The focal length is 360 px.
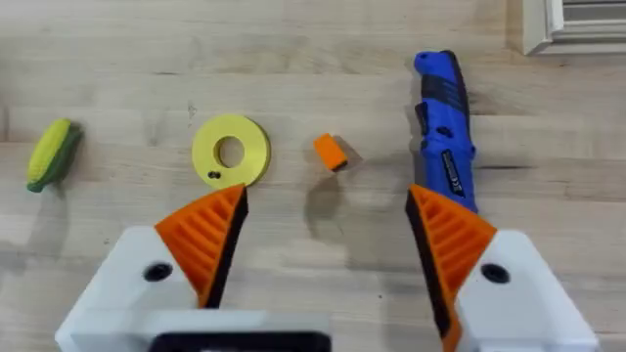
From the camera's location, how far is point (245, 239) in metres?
0.43

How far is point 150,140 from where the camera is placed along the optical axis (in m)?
0.44

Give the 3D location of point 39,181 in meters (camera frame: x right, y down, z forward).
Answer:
(-0.329, 0.013, 0.423)

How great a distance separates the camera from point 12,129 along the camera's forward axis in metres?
0.46

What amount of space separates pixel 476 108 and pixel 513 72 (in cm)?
5.7

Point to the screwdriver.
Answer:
(445, 127)

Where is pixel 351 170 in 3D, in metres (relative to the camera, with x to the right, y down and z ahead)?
(0.040, 0.000, 0.420)

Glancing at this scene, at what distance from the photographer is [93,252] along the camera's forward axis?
17.50 inches

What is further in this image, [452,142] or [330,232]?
[330,232]

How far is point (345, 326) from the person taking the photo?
414mm

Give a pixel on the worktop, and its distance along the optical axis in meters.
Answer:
(293, 59), 0.431 meters

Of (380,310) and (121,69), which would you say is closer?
(380,310)

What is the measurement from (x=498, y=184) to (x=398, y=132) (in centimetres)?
12.6

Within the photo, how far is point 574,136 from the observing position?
39.9cm

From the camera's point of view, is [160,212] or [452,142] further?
[160,212]

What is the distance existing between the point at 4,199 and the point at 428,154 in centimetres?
52.8

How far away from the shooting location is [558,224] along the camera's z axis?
1.303ft

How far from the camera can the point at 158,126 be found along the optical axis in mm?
443
